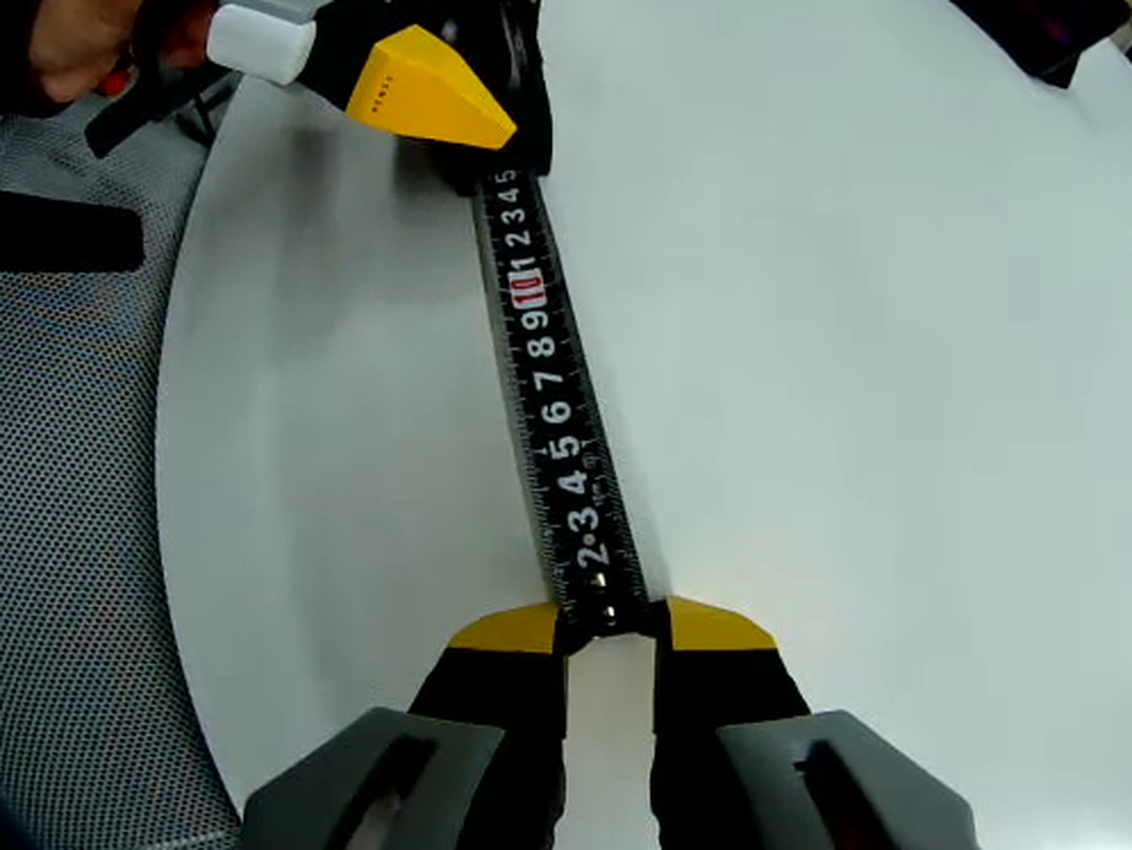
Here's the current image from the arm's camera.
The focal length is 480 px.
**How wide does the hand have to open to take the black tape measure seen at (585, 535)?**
Around 22 millimeters, I'd say.

